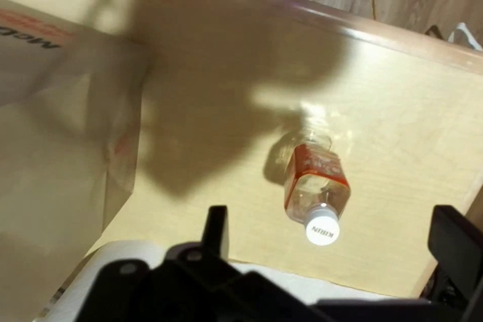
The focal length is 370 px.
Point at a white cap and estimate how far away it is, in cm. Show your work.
Location: (321, 223)
Edge pixels: (318, 206), (325, 245)
Size in pixels = sqrt((325 - 318)^2 + (245 - 206)^2) = 40 px
Real size ≈ 3.5 cm
Depth = focal length * real size / size in pixels = 370 * 3.5 / 40 = 32.4 cm
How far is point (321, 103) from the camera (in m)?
0.498
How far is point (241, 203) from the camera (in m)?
0.571
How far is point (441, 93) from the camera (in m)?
0.483
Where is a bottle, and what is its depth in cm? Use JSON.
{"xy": [317, 187], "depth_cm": 37.4}
